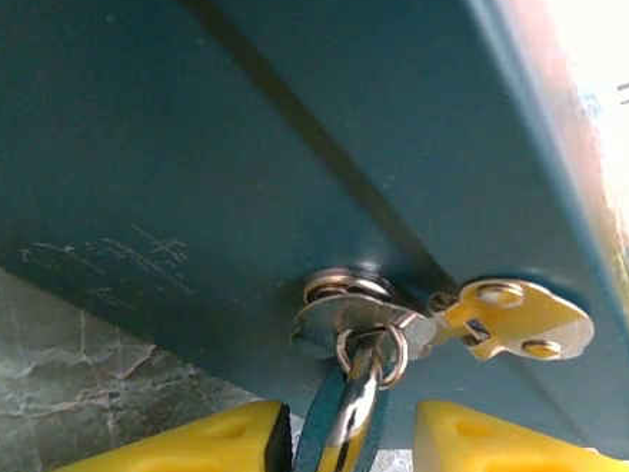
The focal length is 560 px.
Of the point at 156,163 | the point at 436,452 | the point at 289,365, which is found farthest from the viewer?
the point at 289,365

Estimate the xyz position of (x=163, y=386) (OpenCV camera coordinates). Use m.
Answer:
(-0.026, 0.026, 0.100)

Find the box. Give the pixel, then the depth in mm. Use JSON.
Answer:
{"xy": [106, 90], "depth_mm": 46}

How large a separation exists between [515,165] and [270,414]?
2.28 inches

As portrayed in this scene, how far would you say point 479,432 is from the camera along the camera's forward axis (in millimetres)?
79

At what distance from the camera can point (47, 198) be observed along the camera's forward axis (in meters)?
0.062

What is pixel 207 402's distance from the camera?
0.107 metres

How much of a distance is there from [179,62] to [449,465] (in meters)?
0.057

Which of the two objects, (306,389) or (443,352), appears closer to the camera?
(443,352)

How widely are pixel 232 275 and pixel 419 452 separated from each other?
45mm

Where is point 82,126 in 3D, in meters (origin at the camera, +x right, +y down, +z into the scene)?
(-0.020, -0.010, 0.050)

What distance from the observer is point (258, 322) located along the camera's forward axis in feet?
0.269

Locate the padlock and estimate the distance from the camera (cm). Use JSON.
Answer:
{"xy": [346, 434], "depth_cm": 7.4}

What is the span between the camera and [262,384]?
10.8 centimetres

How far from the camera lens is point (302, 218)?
0.056 metres

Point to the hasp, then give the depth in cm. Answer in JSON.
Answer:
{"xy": [506, 319], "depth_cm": 6.2}

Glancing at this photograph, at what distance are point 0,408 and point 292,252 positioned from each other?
0.155 feet

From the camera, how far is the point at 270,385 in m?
0.108

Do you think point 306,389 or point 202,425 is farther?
point 306,389

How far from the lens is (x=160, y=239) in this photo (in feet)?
0.214
